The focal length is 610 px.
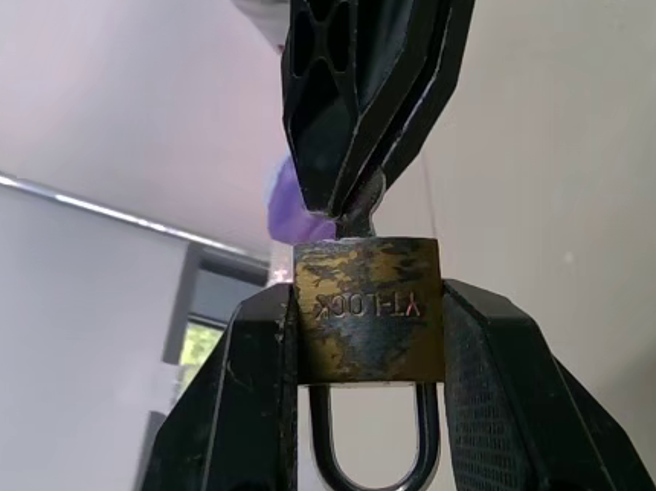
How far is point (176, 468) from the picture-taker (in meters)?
0.061

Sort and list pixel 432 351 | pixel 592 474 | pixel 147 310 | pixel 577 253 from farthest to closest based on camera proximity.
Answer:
pixel 147 310, pixel 577 253, pixel 432 351, pixel 592 474

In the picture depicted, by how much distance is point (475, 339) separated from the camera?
0.078 metres

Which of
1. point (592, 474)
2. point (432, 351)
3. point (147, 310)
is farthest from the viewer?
point (147, 310)

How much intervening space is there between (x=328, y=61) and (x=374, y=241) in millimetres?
31

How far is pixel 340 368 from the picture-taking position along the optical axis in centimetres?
9.3

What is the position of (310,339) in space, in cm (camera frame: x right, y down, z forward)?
(-0.3, 1.5, 9.5)

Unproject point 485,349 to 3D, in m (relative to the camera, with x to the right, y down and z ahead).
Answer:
(0.019, 0.013, 0.073)

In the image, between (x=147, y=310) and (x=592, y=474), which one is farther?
(x=147, y=310)

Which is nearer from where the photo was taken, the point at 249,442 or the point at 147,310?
the point at 249,442

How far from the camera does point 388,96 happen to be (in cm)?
9.9

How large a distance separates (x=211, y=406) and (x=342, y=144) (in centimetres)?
5.2

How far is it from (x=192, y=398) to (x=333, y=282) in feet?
0.112

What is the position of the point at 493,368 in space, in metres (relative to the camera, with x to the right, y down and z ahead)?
(0.019, 0.014, 0.070)

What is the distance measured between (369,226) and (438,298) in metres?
0.018

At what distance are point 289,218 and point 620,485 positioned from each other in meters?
0.553

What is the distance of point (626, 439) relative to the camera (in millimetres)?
63

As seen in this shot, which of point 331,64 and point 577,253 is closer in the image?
point 331,64

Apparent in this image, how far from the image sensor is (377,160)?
10.5cm

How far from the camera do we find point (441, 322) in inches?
3.74

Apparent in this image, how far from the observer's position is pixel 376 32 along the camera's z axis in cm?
9.9

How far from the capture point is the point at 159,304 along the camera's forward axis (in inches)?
38.48

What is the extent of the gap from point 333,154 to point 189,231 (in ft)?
3.410
